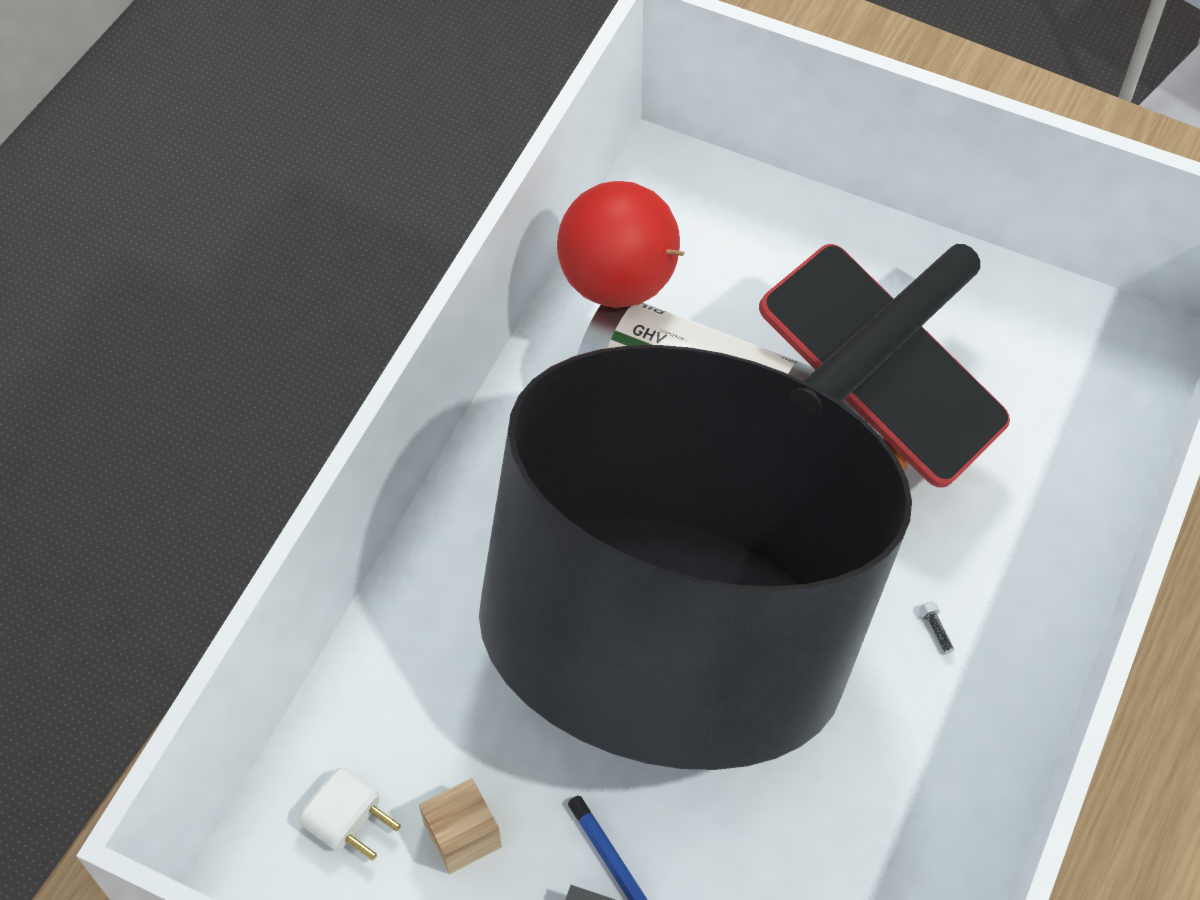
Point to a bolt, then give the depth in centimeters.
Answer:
[936,624], 101.1 centimeters

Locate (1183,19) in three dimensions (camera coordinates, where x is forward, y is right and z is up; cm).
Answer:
(247.5, 77.6, 57.3)

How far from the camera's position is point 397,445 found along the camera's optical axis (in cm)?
100.1

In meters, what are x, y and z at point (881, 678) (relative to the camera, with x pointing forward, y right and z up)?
(1.002, 0.152, -0.123)

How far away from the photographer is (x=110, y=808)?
0.845 meters

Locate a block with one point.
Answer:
(460, 825)

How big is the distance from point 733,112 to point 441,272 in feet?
3.756

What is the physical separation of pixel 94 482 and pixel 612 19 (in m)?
1.219

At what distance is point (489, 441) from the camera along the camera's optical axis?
3.543ft

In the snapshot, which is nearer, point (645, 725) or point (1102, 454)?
point (645, 725)

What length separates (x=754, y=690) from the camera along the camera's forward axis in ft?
2.838

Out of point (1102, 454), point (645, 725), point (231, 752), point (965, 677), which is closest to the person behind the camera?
point (645, 725)

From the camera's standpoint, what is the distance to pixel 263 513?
209.9cm

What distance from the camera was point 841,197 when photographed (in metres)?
1.170

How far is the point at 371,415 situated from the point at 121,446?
127.1 cm

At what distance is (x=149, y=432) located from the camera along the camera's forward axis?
2.155 m

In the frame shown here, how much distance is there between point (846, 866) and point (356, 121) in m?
1.639

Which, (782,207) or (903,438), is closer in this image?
(903,438)

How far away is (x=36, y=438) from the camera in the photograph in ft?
7.061
